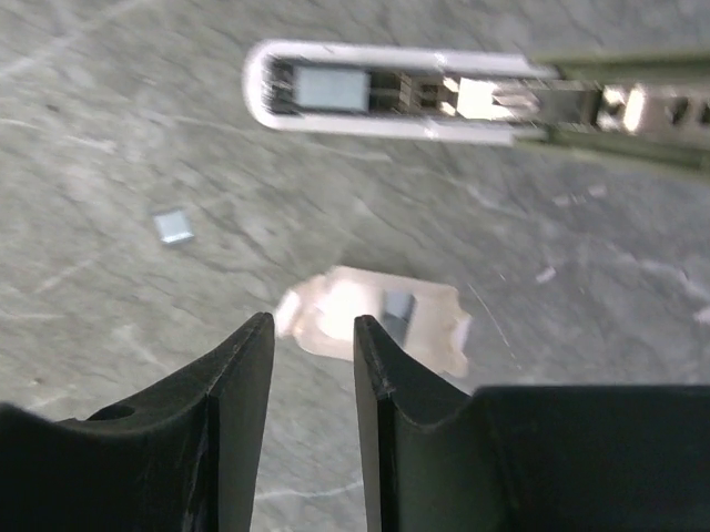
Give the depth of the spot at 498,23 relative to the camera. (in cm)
17.2 centimeters, roughly.
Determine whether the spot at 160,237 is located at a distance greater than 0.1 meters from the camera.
Yes.
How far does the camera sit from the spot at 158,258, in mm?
About 197 millimeters.
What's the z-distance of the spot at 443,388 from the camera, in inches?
Estimated at 3.4 inches.
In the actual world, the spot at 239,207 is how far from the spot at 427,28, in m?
Straight line: 0.097 meters.
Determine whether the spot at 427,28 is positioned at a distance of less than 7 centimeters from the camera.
No.
